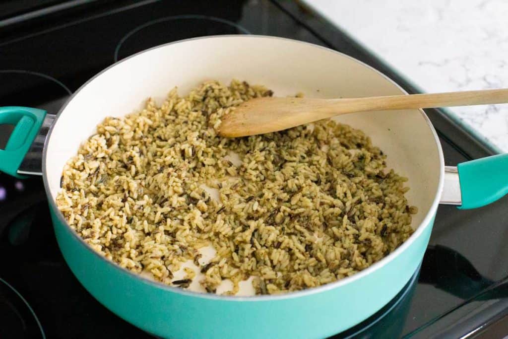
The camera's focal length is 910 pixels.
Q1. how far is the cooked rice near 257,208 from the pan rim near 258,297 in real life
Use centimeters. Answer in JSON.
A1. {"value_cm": 15.0}

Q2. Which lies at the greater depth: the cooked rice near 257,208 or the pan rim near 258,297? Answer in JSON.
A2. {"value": "cooked rice"}

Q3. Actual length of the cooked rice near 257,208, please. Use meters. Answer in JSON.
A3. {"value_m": 0.289}

